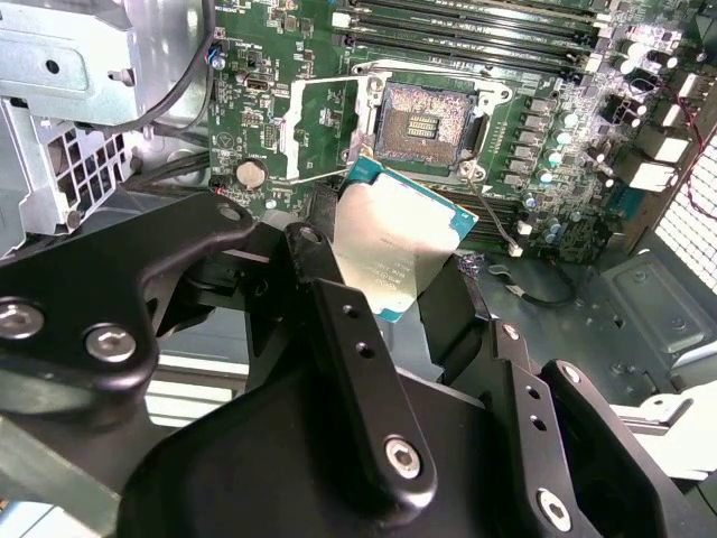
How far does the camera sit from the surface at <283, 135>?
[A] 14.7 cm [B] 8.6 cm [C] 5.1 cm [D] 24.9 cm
D
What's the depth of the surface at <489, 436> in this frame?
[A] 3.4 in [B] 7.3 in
A
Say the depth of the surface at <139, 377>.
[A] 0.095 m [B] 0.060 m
B
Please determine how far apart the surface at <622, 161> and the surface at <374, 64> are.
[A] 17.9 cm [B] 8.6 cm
A
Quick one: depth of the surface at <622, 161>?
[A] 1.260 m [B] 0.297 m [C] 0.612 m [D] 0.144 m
B
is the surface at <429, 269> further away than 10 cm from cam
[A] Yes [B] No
A
